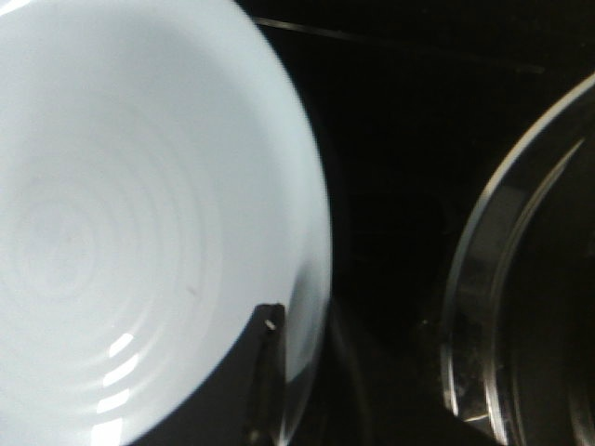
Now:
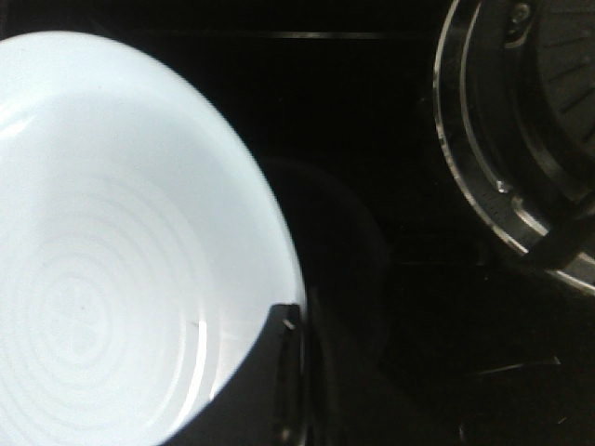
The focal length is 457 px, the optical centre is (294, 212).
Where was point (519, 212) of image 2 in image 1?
out of view
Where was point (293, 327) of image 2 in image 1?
on the gripper
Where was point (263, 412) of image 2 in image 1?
on the gripper
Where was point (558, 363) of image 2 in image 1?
out of view
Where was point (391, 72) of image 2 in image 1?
[380, 258]
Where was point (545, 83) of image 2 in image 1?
out of view
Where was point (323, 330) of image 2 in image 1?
on the gripper
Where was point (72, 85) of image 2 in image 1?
out of view
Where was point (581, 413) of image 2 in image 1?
out of view
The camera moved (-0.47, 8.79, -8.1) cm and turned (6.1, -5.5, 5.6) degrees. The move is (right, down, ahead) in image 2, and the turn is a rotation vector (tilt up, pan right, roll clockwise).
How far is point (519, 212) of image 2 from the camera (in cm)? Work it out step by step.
In image 1: out of view, so can't triangulate
Estimated depth ≈ 17.7 cm
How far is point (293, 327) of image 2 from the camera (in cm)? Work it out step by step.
In image 1: it moves with the camera, so can't triangulate
Estimated depth ≈ 9.7 cm
